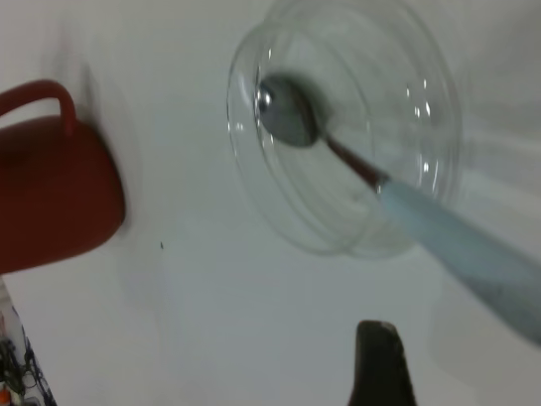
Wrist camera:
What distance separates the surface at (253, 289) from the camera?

0.289 meters, roughly.

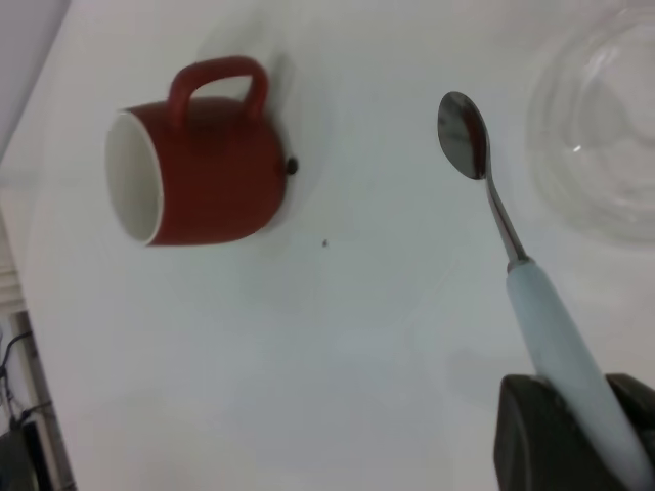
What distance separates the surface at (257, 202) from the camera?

0.383 meters, roughly.

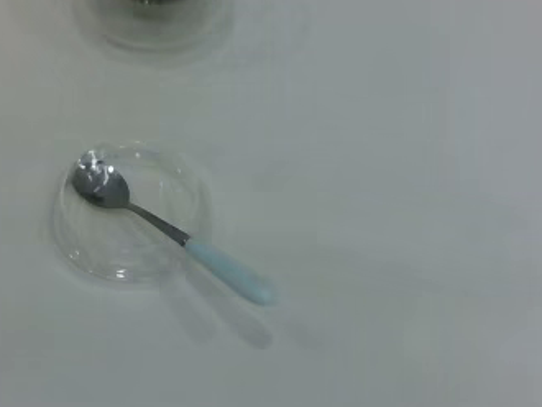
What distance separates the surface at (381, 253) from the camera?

0.548 meters, roughly.

